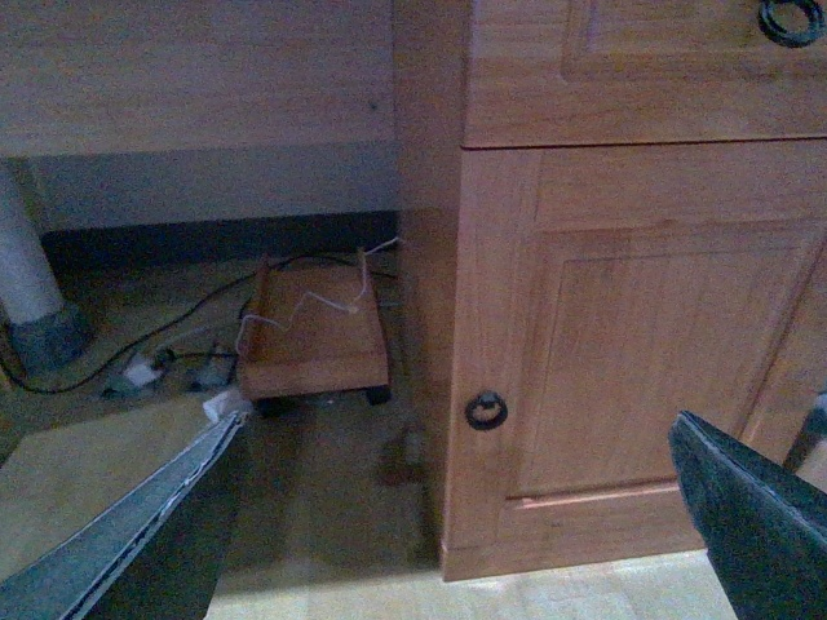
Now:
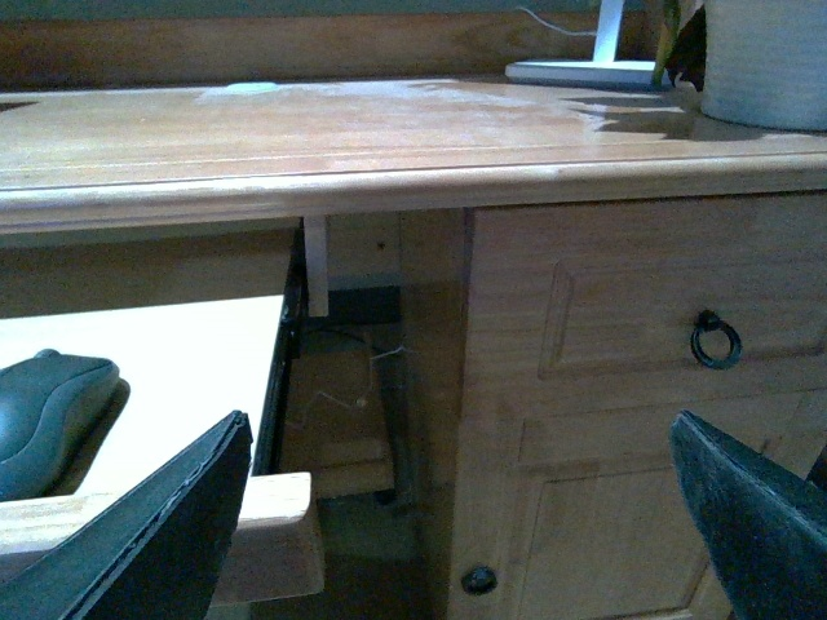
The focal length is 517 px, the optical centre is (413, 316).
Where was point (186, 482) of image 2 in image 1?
on the gripper
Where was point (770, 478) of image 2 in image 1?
on the gripper
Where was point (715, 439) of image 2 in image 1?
on the gripper
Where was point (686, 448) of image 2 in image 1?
on the gripper
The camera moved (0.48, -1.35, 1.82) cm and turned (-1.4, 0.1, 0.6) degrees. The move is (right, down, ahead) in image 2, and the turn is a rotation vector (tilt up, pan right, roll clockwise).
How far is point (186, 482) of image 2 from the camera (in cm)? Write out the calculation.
Match in image 1: it moves with the camera, so can't triangulate
Depth ≈ 7.8 cm
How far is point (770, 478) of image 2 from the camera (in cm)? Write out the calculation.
Match in image 1: it moves with the camera, so can't triangulate
Depth ≈ 7.9 cm
